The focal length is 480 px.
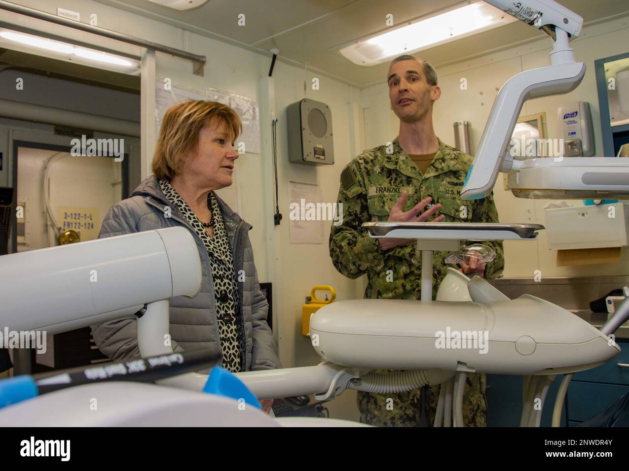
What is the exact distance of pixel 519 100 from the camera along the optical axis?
704mm

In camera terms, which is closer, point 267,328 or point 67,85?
point 267,328

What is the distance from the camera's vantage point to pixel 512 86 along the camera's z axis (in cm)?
71

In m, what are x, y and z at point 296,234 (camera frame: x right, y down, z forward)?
(-0.12, 0.00, 3.23)

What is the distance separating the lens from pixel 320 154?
322 centimetres

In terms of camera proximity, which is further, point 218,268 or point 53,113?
point 53,113

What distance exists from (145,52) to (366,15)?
119cm

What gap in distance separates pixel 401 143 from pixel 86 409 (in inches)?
64.8

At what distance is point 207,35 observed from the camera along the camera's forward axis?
2.82m

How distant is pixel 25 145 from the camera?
3670 millimetres

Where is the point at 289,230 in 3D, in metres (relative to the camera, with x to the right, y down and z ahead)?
(-0.16, -0.03, 3.19)

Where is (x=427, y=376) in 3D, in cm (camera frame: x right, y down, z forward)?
(20, 24, 83)

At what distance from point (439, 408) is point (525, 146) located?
2.37 meters

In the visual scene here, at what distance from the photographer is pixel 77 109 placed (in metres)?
3.81

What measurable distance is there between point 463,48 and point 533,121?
663mm

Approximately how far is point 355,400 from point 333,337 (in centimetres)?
269

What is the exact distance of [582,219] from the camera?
2.50 meters

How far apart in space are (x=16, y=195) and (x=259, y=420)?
13.3 ft

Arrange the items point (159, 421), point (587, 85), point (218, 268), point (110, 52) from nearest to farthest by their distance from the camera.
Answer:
point (159, 421)
point (218, 268)
point (110, 52)
point (587, 85)

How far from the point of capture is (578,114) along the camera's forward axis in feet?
9.11

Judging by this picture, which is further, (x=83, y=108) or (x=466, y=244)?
(x=83, y=108)

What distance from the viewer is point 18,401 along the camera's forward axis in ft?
0.92

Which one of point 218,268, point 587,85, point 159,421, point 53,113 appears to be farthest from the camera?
point 53,113
